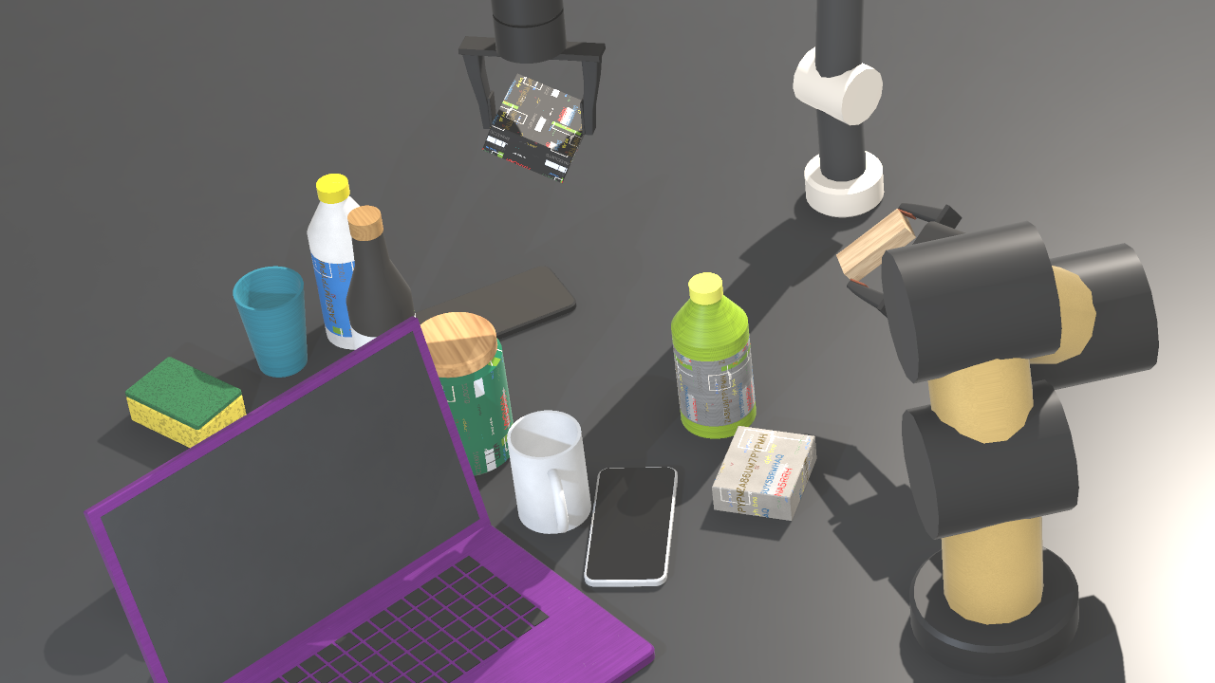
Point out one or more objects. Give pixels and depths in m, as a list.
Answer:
- mug (549, 471): 2.963 m
- cup (274, 319): 3.166 m

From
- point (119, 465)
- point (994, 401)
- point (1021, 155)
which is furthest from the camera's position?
point (1021, 155)

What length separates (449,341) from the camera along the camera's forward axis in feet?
9.927

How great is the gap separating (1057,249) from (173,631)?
959 mm

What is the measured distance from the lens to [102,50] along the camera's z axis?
3686 millimetres

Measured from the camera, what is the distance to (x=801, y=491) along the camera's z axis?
3.017 metres

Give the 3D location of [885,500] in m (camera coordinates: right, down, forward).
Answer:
(0.246, 0.141, 3.005)

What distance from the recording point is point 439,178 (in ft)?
11.297

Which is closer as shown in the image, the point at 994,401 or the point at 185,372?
the point at 994,401

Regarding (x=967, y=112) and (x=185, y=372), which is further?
(x=967, y=112)

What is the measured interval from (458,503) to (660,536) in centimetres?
18.0

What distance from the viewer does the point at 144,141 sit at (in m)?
3.545

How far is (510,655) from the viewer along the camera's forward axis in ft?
9.459

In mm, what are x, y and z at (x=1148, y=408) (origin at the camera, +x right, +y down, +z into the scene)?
(489, 61, 3066)

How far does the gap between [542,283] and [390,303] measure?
26.4 cm

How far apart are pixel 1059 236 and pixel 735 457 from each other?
45.5cm

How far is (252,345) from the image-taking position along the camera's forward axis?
3.206 m

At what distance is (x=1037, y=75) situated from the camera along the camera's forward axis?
348.2cm
